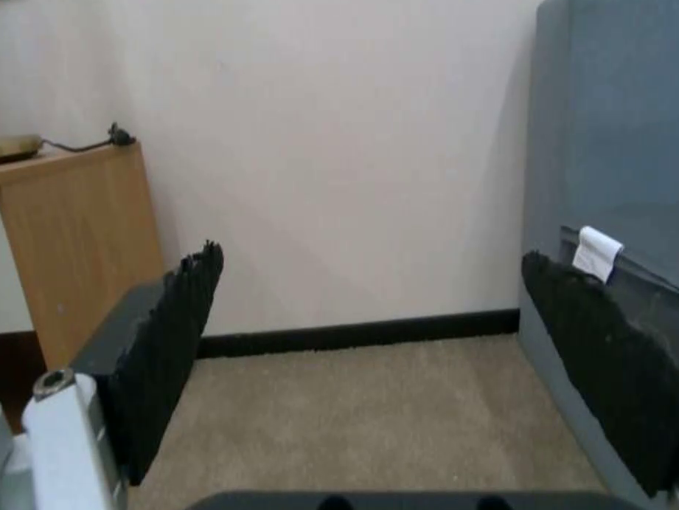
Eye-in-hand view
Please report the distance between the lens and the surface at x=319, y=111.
80.1 cm
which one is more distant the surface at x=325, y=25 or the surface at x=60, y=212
the surface at x=325, y=25
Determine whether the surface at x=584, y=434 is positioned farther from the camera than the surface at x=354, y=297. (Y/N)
N
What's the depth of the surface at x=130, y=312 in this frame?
8.4 cm
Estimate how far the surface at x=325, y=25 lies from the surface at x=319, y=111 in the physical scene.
13.3 cm
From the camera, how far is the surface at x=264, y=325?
92.8 cm
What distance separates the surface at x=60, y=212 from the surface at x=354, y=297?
60.0 cm
